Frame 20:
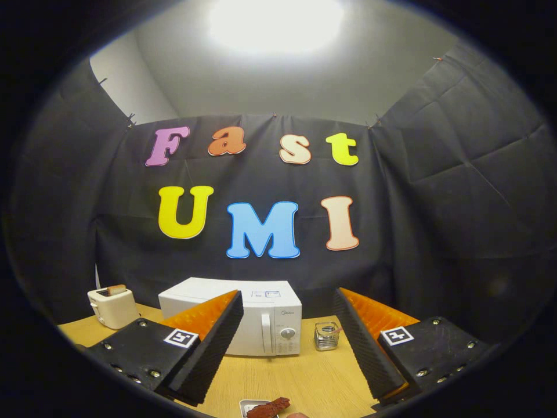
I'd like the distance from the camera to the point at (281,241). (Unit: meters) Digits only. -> 0.865
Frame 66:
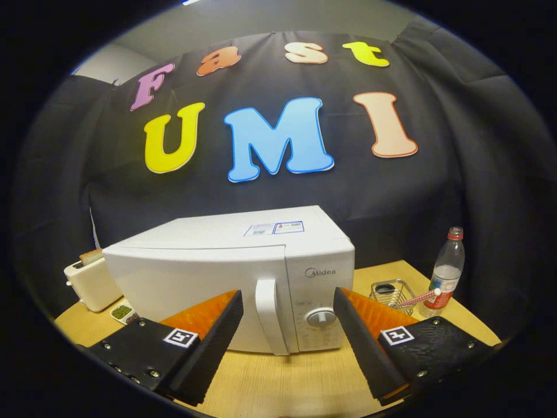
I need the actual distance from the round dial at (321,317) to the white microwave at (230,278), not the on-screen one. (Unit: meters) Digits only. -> 0.119
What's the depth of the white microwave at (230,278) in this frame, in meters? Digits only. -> 0.184
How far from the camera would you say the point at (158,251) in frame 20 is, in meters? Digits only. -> 0.804
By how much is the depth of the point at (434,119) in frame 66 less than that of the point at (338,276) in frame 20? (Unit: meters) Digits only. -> 0.357
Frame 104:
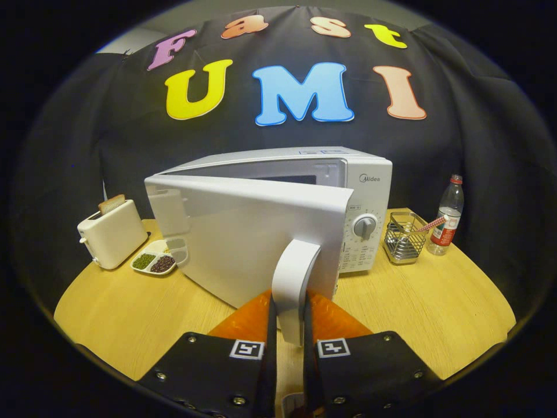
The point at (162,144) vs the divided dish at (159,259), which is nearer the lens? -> divided dish at (159,259)
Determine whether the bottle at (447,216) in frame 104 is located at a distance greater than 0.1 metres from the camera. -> Yes.
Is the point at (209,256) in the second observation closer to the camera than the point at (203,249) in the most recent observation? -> Yes.
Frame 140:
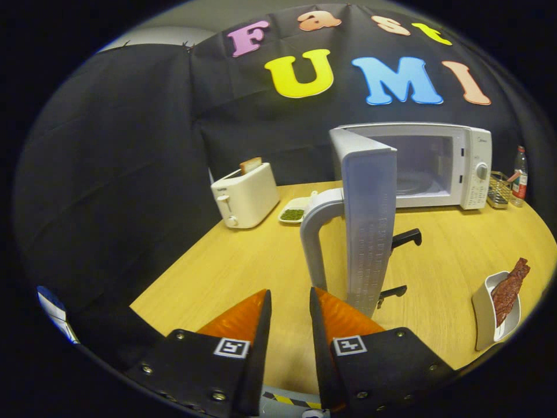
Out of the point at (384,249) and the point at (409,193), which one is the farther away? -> point at (409,193)
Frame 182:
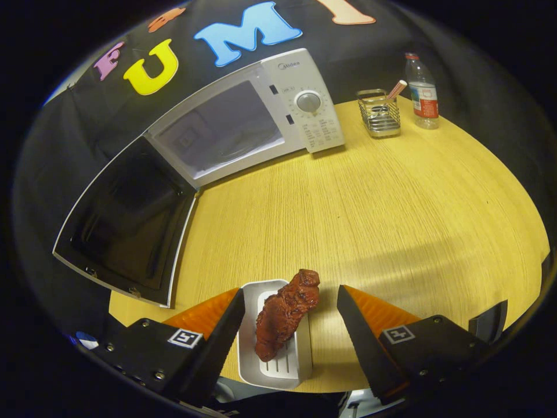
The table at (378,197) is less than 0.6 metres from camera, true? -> Yes.
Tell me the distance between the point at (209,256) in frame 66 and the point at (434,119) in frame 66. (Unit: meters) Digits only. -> 0.788
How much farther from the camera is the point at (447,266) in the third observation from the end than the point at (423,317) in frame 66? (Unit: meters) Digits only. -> 0.047
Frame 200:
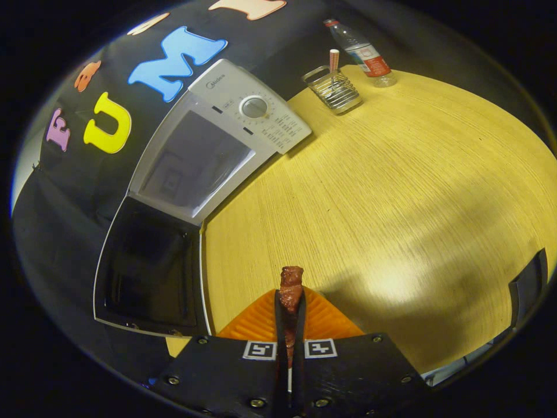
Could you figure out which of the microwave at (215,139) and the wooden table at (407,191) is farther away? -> microwave
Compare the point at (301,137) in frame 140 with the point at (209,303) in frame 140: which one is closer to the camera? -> point at (209,303) in frame 140
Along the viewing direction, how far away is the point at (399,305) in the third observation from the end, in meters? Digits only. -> 0.207
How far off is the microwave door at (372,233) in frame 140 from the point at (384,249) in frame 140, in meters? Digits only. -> 0.018
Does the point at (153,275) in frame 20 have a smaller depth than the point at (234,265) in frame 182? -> No.
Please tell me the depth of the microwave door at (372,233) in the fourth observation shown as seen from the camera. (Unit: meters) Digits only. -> 0.097
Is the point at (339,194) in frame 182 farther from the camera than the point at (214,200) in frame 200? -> No.
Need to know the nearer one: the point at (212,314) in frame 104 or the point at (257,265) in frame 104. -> point at (257,265) in frame 104
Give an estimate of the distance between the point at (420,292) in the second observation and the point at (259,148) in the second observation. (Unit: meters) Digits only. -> 0.650
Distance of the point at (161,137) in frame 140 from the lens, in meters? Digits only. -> 0.683
